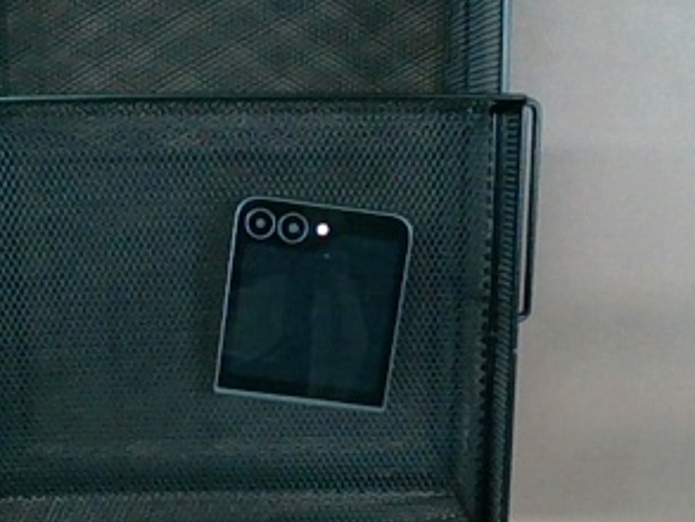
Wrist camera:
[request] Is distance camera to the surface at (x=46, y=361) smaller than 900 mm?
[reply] yep
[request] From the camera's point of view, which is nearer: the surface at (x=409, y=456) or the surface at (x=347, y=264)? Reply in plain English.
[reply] Between the surface at (x=409, y=456) and the surface at (x=347, y=264), the lens is nearest to the surface at (x=347, y=264).
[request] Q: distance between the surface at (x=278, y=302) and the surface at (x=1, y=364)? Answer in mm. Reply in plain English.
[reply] distance from the surface at (x=278, y=302) to the surface at (x=1, y=364) is roughly 188 mm
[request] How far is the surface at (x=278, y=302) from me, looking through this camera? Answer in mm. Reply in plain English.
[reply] Along the camera's viewing axis, the surface at (x=278, y=302) is 373 mm out.
